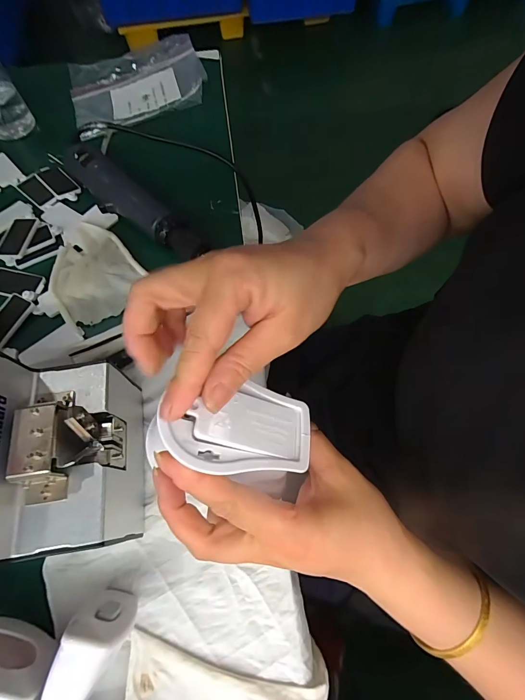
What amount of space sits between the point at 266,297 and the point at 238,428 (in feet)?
0.245

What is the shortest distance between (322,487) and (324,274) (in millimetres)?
127

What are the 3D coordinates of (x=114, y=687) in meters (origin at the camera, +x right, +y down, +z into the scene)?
(-0.106, 0.242, 0.246)

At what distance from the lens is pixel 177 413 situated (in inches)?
7.02

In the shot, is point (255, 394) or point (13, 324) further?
point (13, 324)

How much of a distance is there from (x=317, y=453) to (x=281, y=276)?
11.4 cm

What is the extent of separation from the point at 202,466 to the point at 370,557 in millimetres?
111

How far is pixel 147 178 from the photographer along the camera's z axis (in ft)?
1.357

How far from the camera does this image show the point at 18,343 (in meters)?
0.356

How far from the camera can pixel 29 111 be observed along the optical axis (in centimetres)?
49.7

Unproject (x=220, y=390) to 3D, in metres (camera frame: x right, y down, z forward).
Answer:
(-0.023, 0.022, 0.185)

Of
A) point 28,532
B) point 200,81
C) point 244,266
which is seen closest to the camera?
point 244,266

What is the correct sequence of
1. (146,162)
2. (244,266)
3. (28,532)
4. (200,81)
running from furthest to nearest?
1. (200,81)
2. (146,162)
3. (28,532)
4. (244,266)

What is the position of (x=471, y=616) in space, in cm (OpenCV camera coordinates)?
(12.4, 15.8, 20.4)

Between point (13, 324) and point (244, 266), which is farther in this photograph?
point (13, 324)

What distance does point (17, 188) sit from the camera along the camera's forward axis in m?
0.445

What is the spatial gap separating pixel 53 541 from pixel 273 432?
0.193 meters

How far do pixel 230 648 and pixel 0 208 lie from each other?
1.725ft

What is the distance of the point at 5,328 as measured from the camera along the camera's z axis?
0.359 m

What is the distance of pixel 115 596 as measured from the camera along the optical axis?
10.51 inches

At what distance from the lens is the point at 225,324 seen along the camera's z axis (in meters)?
0.175

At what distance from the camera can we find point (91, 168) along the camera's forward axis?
40.6 cm

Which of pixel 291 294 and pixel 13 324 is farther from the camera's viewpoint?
pixel 13 324
